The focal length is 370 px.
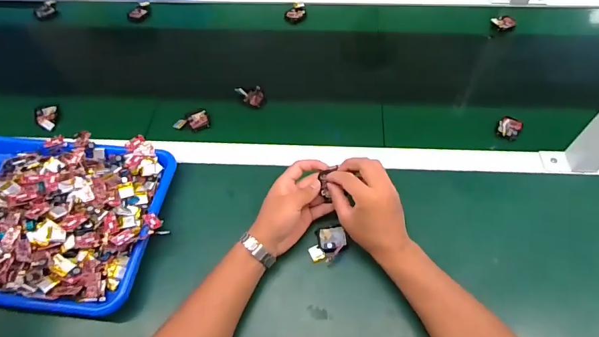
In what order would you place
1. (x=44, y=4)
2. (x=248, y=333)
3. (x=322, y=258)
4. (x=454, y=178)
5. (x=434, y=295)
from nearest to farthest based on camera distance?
1. (x=434, y=295)
2. (x=248, y=333)
3. (x=322, y=258)
4. (x=454, y=178)
5. (x=44, y=4)

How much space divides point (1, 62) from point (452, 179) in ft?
3.000

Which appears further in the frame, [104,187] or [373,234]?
[104,187]

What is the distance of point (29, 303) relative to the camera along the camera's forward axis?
479 mm

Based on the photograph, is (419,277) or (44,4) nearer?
(419,277)

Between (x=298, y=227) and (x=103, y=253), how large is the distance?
261 mm

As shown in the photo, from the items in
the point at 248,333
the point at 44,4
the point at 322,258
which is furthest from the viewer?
the point at 44,4

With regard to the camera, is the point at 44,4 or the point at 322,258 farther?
the point at 44,4

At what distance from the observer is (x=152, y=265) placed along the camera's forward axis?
531 millimetres

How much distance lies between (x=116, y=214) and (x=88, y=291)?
0.102 meters

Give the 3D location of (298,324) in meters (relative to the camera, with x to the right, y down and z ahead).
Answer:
(0.000, 0.198, 0.468)

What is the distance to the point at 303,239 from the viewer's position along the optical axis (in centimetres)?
52.6

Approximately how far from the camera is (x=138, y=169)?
0.577 meters

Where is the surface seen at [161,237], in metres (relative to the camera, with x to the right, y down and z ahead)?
(-0.190, 0.096, 0.533)

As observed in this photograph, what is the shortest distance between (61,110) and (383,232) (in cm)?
59.6

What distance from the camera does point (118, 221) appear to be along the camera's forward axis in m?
0.517

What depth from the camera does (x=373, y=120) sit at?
25.13 inches

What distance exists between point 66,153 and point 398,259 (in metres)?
0.511

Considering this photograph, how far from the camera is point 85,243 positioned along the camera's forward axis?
1.671 ft

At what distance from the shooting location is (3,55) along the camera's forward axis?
32.17 inches

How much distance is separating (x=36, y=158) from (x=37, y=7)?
0.458 m

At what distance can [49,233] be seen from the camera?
1.645 ft

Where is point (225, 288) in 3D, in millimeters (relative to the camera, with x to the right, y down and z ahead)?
(-88, 145, 455)
